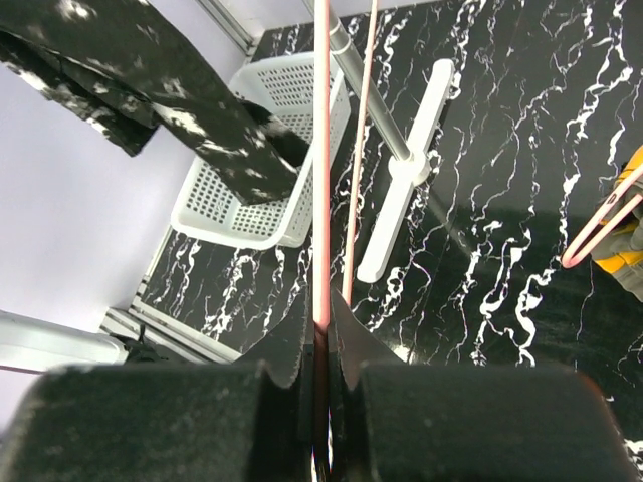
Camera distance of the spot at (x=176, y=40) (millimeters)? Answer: Maybe 463 mm.
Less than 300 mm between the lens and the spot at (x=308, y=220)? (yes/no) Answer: no
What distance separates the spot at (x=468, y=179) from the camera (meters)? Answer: 0.550 m from the camera.
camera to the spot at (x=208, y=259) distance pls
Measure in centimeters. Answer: Close to 76.2 cm.
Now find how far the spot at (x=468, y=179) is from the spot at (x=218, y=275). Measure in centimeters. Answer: About 46.5 cm.
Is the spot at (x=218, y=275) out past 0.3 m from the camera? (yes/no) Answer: yes
